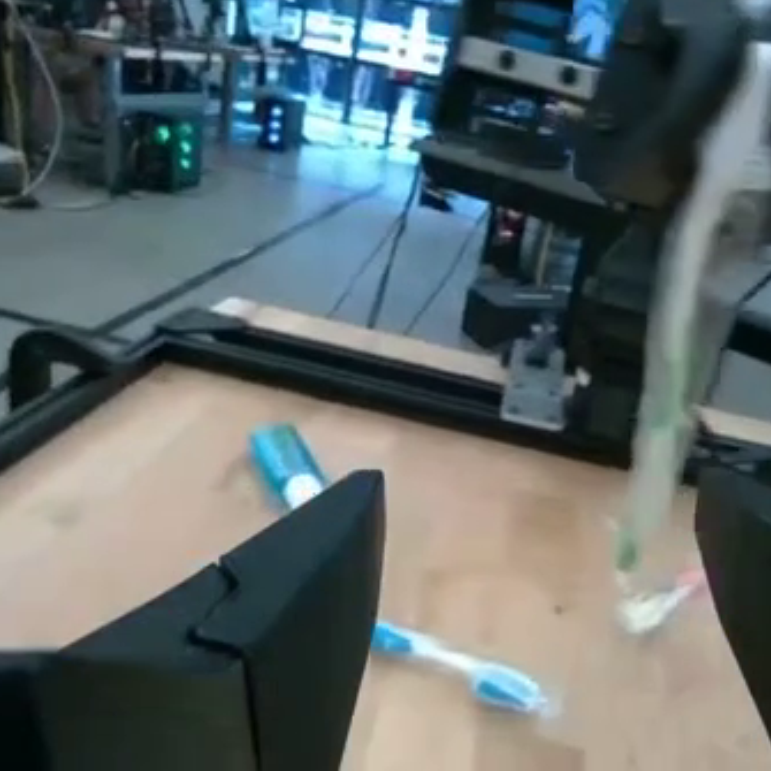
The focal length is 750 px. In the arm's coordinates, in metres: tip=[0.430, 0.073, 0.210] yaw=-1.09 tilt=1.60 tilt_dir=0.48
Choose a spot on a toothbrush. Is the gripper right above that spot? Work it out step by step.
Toothbrush: pixel (505, 689)
Where the gripper would land: below the image
Error right in the image ≈ 0.041 m
Error up in the image ≈ 0.182 m
Image right, in the arm's axes = (cos(yaw), sin(yaw)) = (cos(-1.09), sin(-1.09)) = (0.462, -0.887)
Image up, in the arm's axes = (-sin(yaw), cos(yaw)) = (0.887, 0.462)
Move = error right × image right + error up × image up = 0.041 × (0.462, -0.887) + 0.182 × (0.887, 0.462) = (0.180, 0.048) m
Target = tip + move = (0.430, 0.073) + (0.180, 0.048) = (0.610, 0.121) m
Distance to move = √(0.180² + 0.048²) = 0.186 m
Lined up (within 0.02 m)? 0.186 ≥ 0.02, so no
